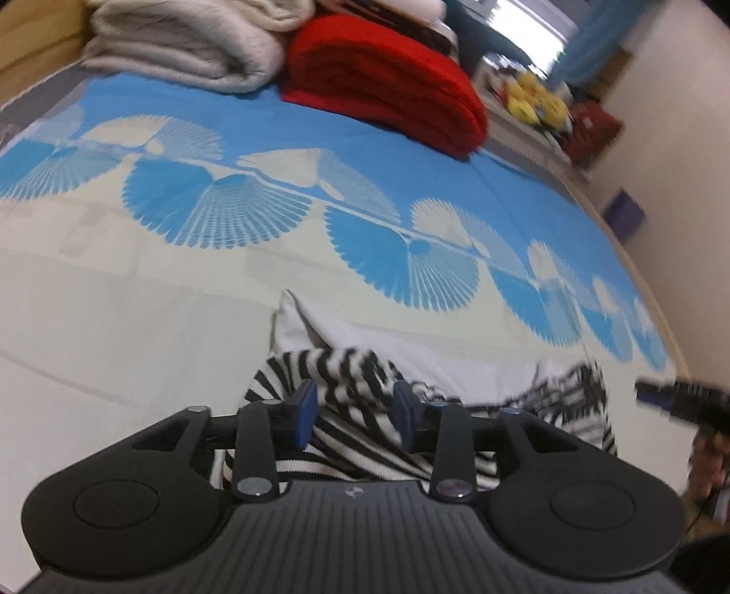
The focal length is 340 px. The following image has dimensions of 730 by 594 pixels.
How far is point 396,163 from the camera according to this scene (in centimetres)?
68.5

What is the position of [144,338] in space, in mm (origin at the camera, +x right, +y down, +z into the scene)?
(-190, 31, 263)

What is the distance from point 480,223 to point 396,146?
0.274 m

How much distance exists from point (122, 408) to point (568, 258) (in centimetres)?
98.2

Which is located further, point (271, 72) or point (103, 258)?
point (271, 72)

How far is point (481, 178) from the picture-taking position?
0.863 metres

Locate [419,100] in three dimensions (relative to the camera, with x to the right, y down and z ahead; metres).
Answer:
(0.157, -0.504, 0.722)

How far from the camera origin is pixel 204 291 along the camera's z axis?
319mm

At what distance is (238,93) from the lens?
634mm

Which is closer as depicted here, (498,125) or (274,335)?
(274,335)

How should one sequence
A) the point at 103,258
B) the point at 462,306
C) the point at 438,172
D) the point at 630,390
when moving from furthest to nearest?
the point at 438,172 > the point at 630,390 > the point at 462,306 > the point at 103,258

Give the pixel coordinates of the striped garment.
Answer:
(351,365)

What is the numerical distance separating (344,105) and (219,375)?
716 millimetres

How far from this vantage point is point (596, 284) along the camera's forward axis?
30.87 inches

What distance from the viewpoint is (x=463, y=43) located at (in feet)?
2.491

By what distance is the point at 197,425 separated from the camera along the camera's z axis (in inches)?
3.24

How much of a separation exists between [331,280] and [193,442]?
1.091ft

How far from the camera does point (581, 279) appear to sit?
752mm
